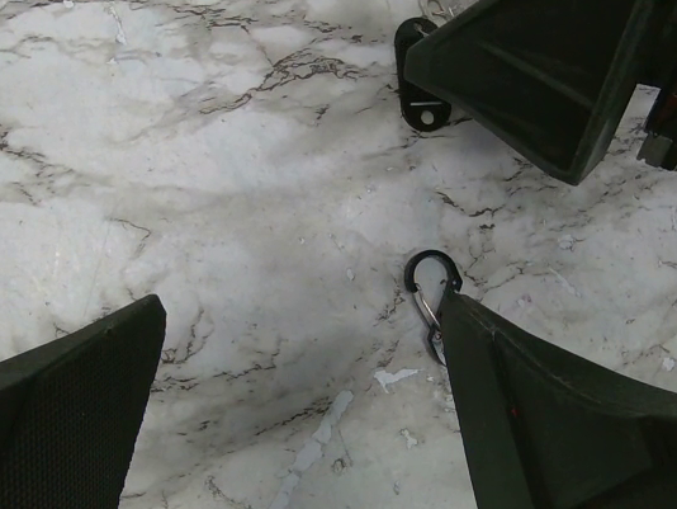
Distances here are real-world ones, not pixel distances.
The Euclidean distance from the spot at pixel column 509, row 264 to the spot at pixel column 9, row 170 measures 20 centimeters.
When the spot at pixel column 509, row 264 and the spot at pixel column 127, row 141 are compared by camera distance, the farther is the spot at pixel column 509, row 264.
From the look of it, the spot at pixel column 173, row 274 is 19 centimeters from the camera.
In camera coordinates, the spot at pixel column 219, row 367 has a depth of 19 centimeters.
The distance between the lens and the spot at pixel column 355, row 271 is 20 centimeters.
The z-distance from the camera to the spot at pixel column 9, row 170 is 18 centimeters.
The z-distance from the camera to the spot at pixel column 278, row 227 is 20 centimeters.
